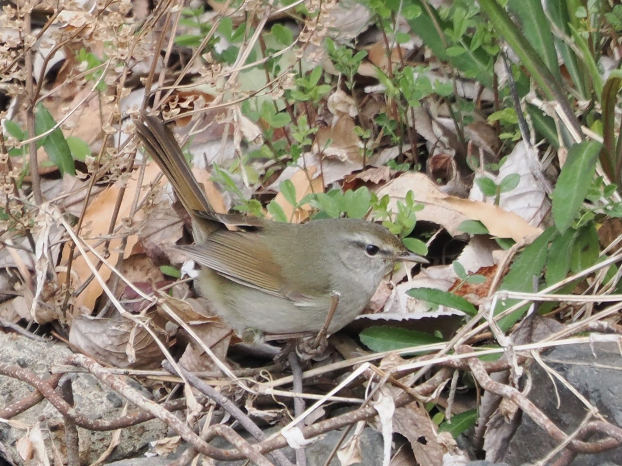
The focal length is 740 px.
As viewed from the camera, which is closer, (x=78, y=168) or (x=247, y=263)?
(x=247, y=263)

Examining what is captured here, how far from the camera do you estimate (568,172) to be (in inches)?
124

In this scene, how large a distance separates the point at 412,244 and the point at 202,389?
1.38 meters

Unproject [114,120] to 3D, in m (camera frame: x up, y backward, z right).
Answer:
(0.75, -4.93, -1.30)

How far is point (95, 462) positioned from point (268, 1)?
111 inches

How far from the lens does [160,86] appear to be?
350 cm

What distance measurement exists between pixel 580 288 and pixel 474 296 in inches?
20.3

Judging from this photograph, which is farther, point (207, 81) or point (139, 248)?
point (139, 248)

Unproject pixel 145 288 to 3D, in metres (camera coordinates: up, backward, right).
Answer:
(-0.31, -4.10, -0.91)

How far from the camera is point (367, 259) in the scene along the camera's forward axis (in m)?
3.62

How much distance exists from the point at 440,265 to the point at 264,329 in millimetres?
1052

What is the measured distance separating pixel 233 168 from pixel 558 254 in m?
1.91

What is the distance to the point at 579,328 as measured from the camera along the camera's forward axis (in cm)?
252

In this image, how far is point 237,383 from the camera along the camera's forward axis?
2.93 m

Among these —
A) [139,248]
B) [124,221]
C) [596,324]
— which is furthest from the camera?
[139,248]

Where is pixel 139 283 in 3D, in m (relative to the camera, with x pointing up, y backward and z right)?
(-0.28, -4.16, -0.96)

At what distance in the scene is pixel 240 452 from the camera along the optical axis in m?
2.45

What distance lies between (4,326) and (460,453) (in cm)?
256

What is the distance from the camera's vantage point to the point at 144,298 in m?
3.11

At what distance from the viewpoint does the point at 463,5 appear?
13.5 ft

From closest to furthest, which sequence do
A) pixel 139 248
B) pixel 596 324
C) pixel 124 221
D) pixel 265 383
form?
pixel 596 324, pixel 265 383, pixel 124 221, pixel 139 248

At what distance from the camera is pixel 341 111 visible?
459 cm

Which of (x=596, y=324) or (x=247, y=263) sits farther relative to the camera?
(x=247, y=263)
